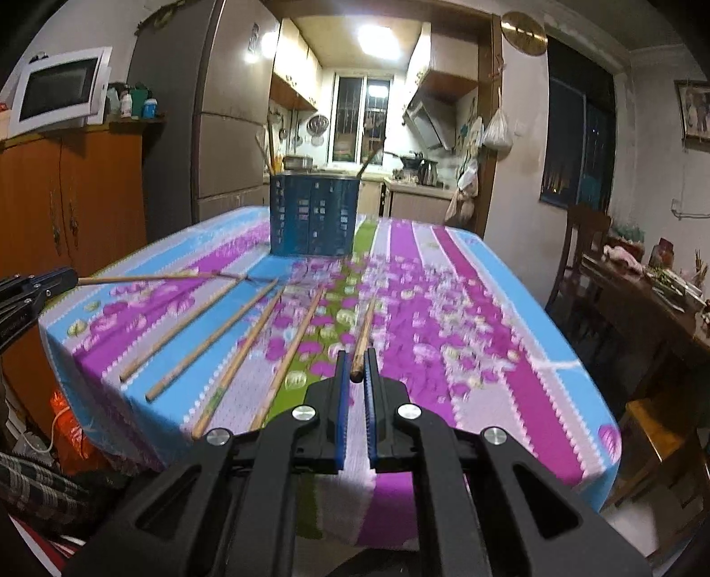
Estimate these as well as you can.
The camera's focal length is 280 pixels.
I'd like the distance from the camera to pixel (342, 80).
The camera sees pixel (342, 80) at a depth of 302.2 centimetres.

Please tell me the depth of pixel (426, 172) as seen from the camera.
The distance between the lens and pixel (426, 172) is 206.3 centimetres.

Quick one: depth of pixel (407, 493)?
Along the camera's viewing axis, pixel (407, 493) is 13.4 centimetres out.

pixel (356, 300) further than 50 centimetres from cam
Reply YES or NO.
NO

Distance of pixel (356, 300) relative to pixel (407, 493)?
The estimated distance from pixel (356, 300) to pixel (407, 493) is 24.7 centimetres.

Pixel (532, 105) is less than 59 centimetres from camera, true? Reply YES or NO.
NO

